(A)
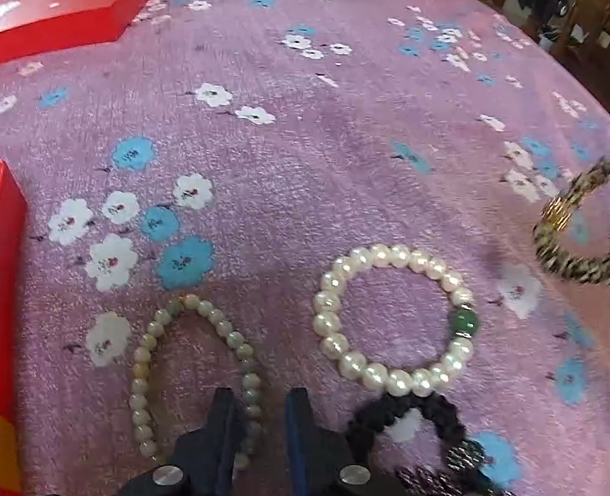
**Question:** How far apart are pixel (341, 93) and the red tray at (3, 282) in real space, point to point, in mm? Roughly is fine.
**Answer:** 223mm

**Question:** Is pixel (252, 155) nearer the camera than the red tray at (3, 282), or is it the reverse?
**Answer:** the red tray at (3, 282)

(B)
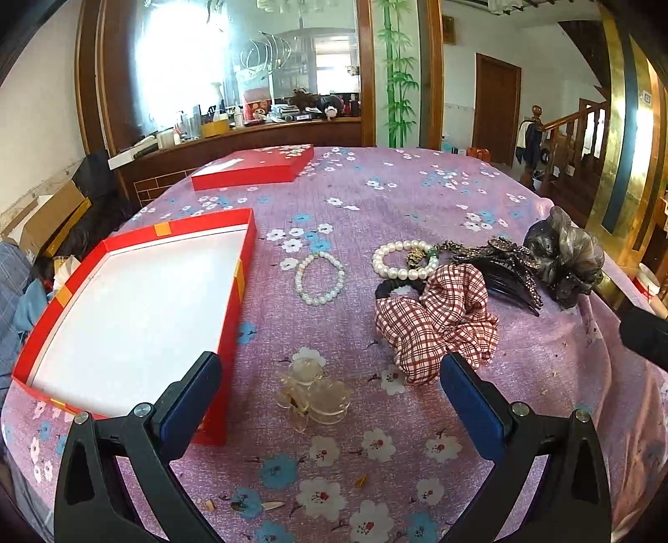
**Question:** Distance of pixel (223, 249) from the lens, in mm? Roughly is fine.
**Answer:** 272mm

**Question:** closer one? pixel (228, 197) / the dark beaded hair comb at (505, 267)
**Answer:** the dark beaded hair comb at (505, 267)

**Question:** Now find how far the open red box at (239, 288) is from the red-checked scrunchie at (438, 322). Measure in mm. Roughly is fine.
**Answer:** 155mm

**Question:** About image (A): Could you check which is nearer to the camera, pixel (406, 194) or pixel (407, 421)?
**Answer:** pixel (407, 421)

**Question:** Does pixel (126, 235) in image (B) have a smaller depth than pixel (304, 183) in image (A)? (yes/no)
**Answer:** no

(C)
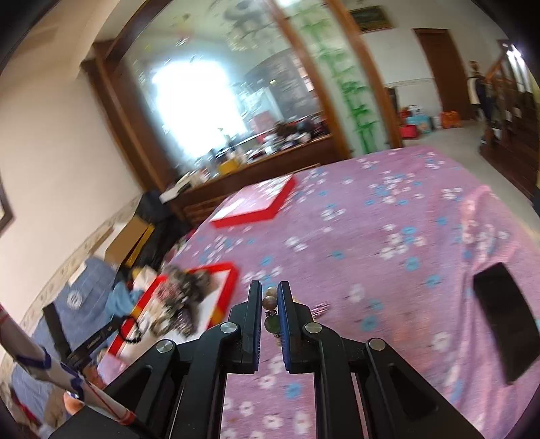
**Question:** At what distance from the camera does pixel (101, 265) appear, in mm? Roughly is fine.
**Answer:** 1100mm

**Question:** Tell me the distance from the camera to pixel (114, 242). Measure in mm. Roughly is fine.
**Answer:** 1009mm

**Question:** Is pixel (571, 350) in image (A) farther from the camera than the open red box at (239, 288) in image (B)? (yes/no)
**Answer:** no

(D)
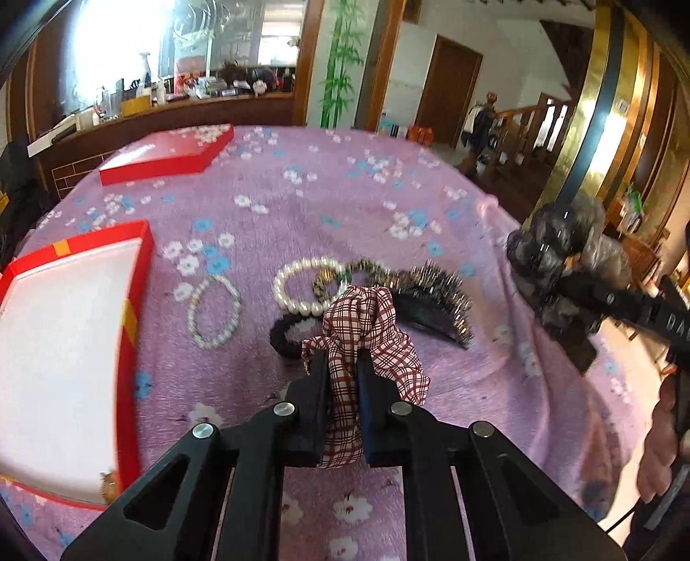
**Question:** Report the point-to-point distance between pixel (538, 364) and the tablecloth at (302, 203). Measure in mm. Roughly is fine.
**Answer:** 327mm

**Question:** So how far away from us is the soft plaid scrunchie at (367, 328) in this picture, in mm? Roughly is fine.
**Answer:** 119mm

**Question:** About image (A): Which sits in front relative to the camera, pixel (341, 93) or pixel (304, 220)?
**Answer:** pixel (304, 220)

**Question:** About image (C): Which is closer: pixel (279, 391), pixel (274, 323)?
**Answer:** pixel (274, 323)

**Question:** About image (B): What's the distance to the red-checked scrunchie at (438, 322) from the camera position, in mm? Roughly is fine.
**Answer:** 143mm

